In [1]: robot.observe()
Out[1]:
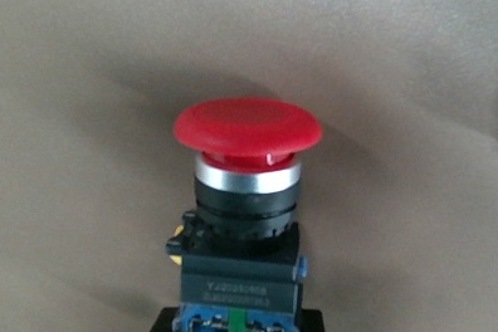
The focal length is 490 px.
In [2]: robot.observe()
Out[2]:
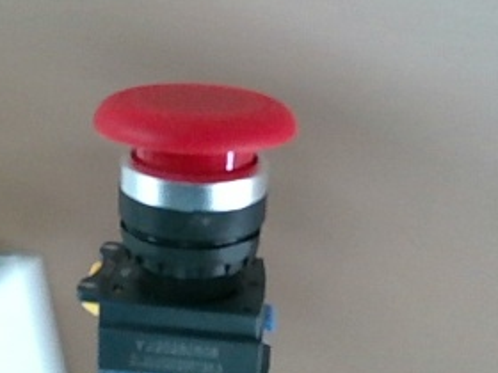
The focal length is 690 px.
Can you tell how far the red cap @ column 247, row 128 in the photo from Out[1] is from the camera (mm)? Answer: about 123 mm
